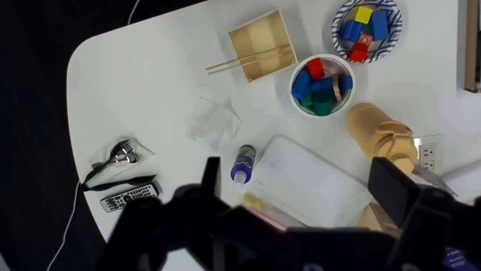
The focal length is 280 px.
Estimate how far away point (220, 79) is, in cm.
73.3
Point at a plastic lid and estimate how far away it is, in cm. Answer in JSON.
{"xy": [239, 177], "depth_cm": 64.3}
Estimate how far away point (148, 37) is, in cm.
72.4
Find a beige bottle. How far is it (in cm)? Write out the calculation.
Location: (381, 134)
Opposite edges: (369, 158), (393, 120)
Size in the image = √((393 − 369)² + (158 − 120)²) = 45 px
Physical size ≈ 8.6 cm
Depth = focal length × physical size / size in the image = 280 × 8.6 / 45 = 53.5 cm
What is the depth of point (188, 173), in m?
0.843
